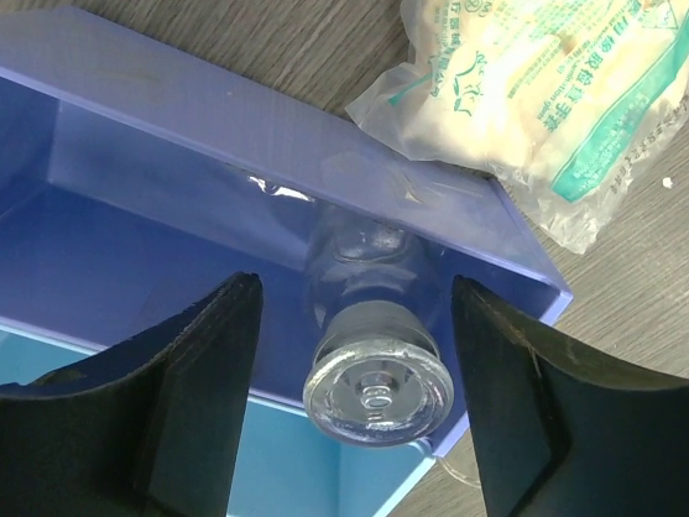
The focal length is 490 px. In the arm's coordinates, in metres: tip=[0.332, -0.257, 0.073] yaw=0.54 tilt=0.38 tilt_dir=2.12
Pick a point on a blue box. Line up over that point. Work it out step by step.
Blue box: pixel (193, 146)
Where the gripper would land: (355, 282)
Offset right in the picture ~ -0.037 m
Offset up in the picture ~ 0.050 m
Picture right, in the arm's axes = (cos(yaw), sin(yaw)) = (cos(0.54), sin(0.54)) = (0.858, 0.514)
Picture up, in the arm's axes = (-sin(yaw), cos(yaw)) = (-0.514, 0.858)
Move = offset right * picture right + offset up * picture up = -0.037 * (0.858, 0.514) + 0.050 * (-0.514, 0.858) = (-0.057, 0.024) m
Target = tip + move = (0.332, -0.257) + (-0.057, 0.024) = (0.275, -0.233) m
Distance to move = sqrt((-0.057)**2 + 0.024**2) = 0.062 m
Already lined up (within 0.02 m)? 0.062 >= 0.02, so no
